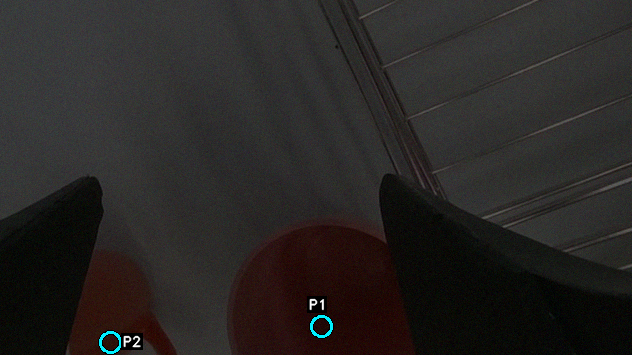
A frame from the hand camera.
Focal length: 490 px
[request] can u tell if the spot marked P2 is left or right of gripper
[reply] Left
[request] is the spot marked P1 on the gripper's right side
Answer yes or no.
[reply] Yes
